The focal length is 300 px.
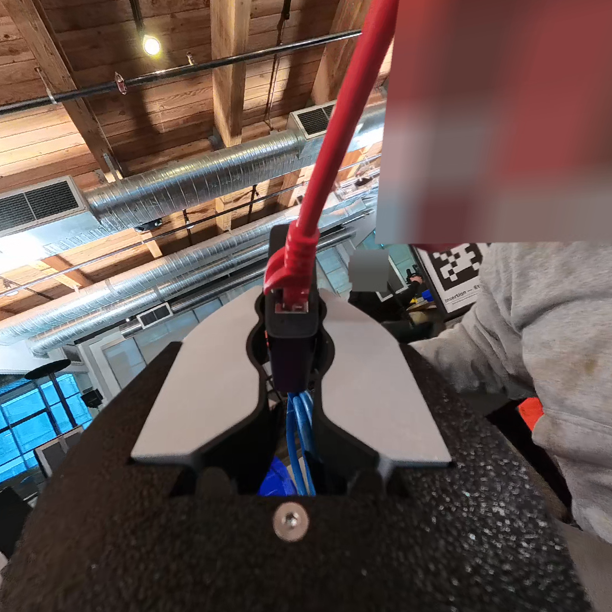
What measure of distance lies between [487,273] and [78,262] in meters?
5.429

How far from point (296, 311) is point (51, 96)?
2522 mm

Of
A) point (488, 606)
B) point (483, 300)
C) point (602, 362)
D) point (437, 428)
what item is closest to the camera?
point (488, 606)

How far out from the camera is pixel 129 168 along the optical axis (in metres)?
3.227

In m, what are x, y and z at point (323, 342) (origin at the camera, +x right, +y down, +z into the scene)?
(0.005, 0.012, 0.098)

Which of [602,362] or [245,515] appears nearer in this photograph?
[245,515]

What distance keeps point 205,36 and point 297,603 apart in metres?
3.368

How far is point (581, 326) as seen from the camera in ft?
0.868

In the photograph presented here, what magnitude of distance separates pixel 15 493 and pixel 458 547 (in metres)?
2.758

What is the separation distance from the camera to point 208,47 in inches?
99.81

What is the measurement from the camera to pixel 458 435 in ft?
0.227

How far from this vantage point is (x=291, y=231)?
3.66 inches

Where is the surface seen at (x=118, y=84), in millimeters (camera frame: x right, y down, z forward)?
(-1160, -1353, 1811)

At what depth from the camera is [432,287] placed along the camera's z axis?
41.48 inches

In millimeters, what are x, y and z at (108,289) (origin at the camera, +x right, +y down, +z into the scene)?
(-2994, -239, 4362)

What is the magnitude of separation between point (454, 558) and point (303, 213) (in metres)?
0.080

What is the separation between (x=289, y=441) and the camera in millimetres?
158

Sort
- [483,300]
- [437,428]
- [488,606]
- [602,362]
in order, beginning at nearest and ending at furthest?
[488,606]
[437,428]
[602,362]
[483,300]

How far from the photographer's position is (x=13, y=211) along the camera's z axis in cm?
207.1

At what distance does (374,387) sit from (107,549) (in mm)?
63

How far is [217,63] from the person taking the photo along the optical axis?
203.9 cm

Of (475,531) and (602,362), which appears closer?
(475,531)
